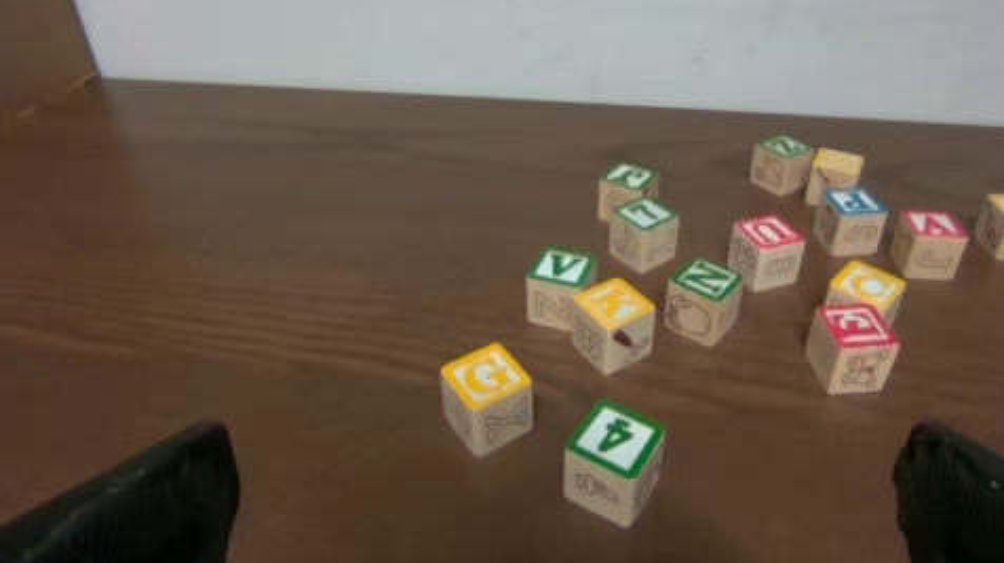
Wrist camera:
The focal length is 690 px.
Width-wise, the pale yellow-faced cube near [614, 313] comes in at 0.05 m.
